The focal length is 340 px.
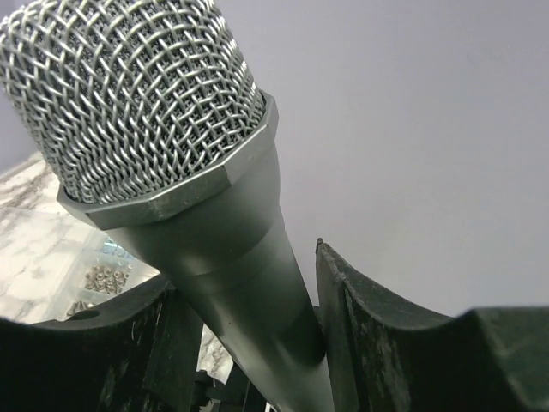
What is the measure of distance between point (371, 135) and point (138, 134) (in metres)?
0.246

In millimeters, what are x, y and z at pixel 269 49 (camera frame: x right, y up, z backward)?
(-6, 131, -276)

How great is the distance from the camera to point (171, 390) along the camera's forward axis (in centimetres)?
8.4

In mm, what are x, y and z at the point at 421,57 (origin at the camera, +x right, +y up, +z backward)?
(100, 103, -230)

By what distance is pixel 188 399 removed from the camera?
9.9 cm

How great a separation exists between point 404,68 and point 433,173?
9.0cm

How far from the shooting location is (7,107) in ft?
1.530

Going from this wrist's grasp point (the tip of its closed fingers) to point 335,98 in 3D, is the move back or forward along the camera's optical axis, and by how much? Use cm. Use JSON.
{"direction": "forward", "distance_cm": 12.6}

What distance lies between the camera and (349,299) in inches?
3.36

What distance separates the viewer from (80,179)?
69mm

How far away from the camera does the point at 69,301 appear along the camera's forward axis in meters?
0.424

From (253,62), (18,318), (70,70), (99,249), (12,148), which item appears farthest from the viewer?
(12,148)

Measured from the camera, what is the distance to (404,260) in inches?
13.62

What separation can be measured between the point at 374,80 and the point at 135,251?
23.1 cm

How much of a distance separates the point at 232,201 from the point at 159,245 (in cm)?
1.9

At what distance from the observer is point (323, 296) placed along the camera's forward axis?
0.351 feet

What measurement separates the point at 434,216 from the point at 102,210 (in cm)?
29.2

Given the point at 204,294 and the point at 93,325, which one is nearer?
the point at 93,325

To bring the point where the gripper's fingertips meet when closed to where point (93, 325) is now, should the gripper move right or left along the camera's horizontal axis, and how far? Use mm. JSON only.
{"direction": "left", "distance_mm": 30}

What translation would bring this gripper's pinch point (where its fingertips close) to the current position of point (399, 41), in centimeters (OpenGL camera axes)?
(9.0, 13.4, -8.1)

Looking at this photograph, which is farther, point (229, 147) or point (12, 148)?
point (12, 148)

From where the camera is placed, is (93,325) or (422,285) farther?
(422,285)

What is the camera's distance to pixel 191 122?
66 mm

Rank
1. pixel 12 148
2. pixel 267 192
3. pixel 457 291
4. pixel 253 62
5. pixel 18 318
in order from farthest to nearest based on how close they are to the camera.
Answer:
pixel 12 148
pixel 18 318
pixel 457 291
pixel 253 62
pixel 267 192

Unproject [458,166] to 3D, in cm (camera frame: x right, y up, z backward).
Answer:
(14.4, 3.2, -26.5)

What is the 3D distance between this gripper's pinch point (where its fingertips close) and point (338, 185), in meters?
0.197
